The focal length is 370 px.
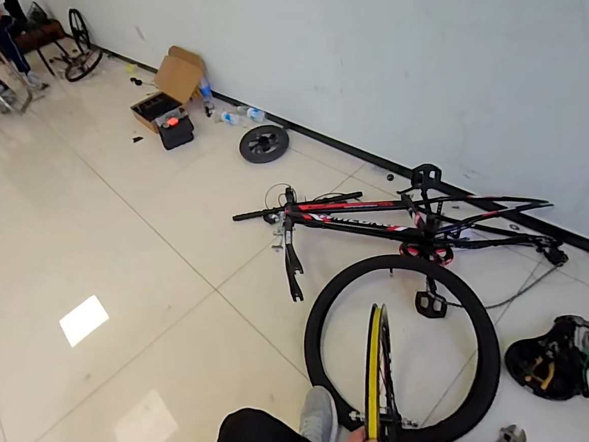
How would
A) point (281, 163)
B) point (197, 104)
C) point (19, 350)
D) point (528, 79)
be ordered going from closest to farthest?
point (528, 79), point (19, 350), point (281, 163), point (197, 104)

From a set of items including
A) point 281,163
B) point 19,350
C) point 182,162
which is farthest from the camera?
point 182,162

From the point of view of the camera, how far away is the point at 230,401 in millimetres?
1129

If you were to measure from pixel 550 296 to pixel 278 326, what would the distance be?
33.20 inches

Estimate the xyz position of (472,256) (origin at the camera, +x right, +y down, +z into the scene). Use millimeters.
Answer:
(591, 117, 1249)

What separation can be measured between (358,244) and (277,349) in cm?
47.0

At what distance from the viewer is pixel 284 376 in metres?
1.136

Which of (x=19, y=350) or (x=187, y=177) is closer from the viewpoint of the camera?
(x=19, y=350)

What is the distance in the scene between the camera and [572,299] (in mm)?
1130

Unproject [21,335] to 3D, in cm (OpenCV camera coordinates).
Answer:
(-106.8, 44.8, 137.3)

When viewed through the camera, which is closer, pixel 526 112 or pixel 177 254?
pixel 526 112

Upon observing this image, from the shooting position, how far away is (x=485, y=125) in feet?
4.260

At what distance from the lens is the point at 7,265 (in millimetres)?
1686

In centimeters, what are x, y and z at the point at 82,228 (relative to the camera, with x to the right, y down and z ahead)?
(-108.2, 4.0, 181.1)

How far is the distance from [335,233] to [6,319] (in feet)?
4.561

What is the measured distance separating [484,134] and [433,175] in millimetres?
261

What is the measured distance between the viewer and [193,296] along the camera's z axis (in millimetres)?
1382

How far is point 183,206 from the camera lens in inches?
69.30

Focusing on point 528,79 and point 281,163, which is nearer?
point 528,79

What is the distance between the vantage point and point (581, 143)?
1.099 m

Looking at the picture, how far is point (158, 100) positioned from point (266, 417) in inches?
89.23

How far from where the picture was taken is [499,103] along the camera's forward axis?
124.6 centimetres

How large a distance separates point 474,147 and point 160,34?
7.108ft
